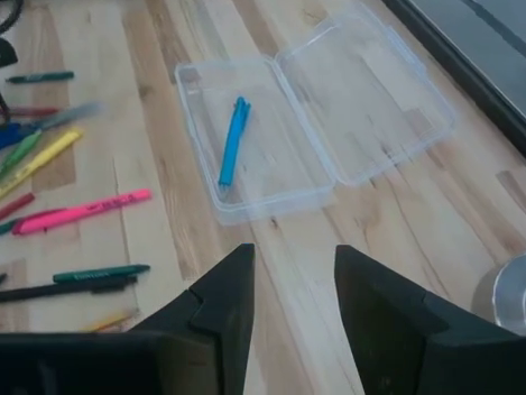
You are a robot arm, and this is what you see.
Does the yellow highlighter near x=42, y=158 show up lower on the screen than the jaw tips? No.
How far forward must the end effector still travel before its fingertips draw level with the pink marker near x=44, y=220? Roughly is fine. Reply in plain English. About 24 cm.
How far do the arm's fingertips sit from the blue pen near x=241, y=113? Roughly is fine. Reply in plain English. Distance is 35 cm.
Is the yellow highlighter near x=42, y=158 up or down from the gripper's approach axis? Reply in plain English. For pointing at the yellow highlighter near x=42, y=158, the required vertical shift in the end effector's frame is down.
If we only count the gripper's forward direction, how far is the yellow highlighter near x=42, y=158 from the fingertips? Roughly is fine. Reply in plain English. Approximately 30 cm.
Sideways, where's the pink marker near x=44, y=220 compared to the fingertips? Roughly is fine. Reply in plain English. Roughly 23 cm left for the pink marker near x=44, y=220.
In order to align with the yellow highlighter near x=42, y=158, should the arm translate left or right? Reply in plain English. That's left.
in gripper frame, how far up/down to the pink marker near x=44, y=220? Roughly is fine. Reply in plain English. In the gripper's frame, the vertical correction needed to align with the pink marker near x=44, y=220 is 10 cm down.
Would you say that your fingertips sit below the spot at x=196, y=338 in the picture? No.
